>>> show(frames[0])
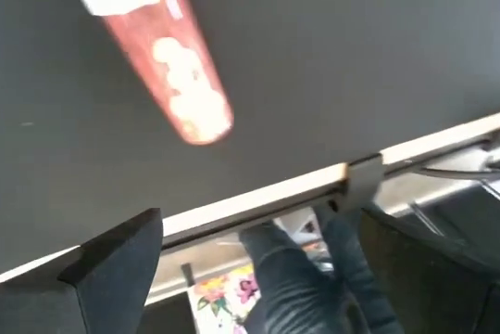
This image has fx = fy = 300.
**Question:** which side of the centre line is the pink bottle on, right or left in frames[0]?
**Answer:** Left

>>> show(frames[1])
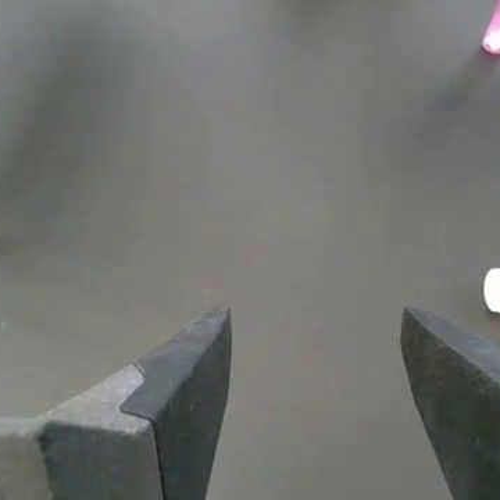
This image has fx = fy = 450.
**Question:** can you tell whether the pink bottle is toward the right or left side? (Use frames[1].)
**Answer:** Right

